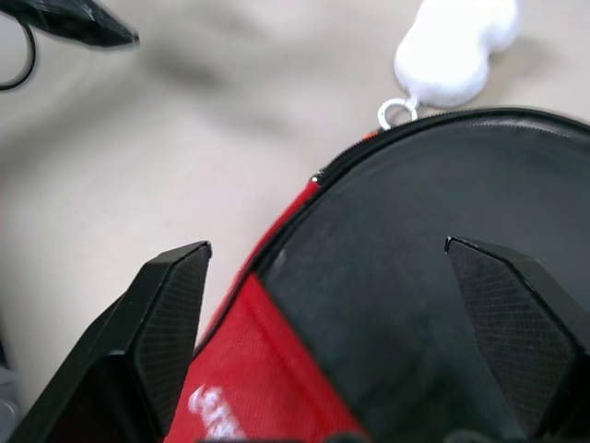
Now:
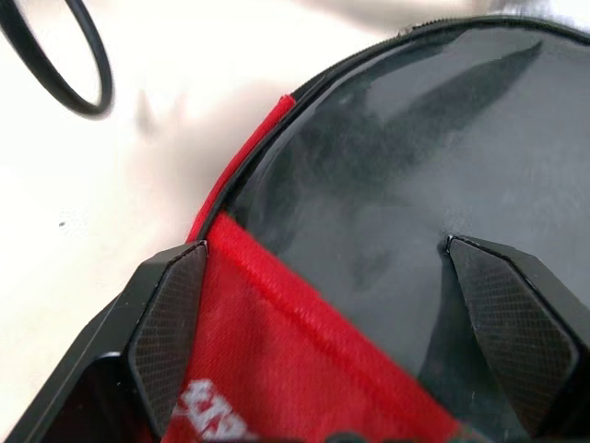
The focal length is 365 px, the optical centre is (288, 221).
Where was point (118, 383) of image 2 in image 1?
on the gripper
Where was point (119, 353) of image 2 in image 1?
on the gripper
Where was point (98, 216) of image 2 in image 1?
hidden
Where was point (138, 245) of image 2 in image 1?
hidden
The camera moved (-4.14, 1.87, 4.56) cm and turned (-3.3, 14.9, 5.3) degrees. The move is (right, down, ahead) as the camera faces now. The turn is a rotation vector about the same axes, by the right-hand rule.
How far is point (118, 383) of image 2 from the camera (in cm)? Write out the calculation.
Match in image 1: it moves with the camera, so can't triangulate
Estimated depth ≈ 6.0 cm
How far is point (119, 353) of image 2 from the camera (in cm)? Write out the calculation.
Match in image 1: it moves with the camera, so can't triangulate
Estimated depth ≈ 5.8 cm
